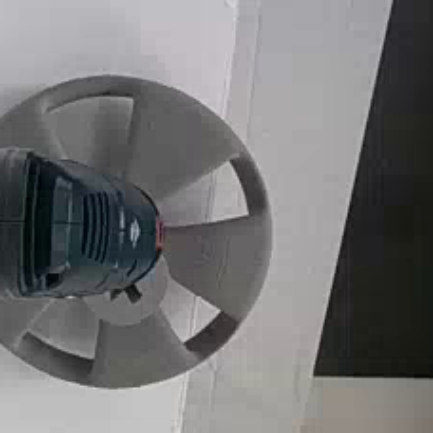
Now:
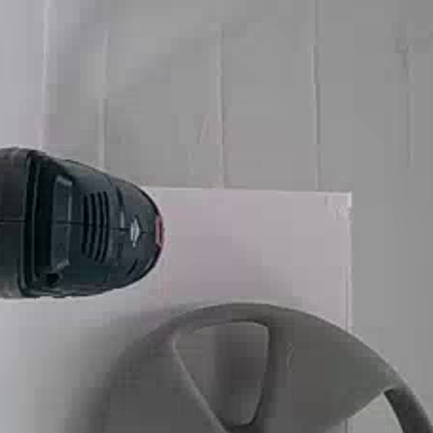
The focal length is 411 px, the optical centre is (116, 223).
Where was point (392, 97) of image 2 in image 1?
out of view
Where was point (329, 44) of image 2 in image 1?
out of view
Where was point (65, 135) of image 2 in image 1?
out of view
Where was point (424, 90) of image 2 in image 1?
out of view
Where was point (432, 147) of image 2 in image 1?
[372, 12]
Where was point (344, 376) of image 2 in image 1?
[196, 142]
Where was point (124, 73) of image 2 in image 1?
out of view
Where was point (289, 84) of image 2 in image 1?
out of view
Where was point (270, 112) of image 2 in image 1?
out of view
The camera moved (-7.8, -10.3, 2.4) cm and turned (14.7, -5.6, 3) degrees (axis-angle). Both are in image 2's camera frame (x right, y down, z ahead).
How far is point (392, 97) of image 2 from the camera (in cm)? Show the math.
Same point in image 1: out of view, so can't triangulate
Depth ≈ 101.1 cm
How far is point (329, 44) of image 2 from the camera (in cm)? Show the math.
Same point in image 1: out of view, so can't triangulate
Depth ≈ 101.2 cm
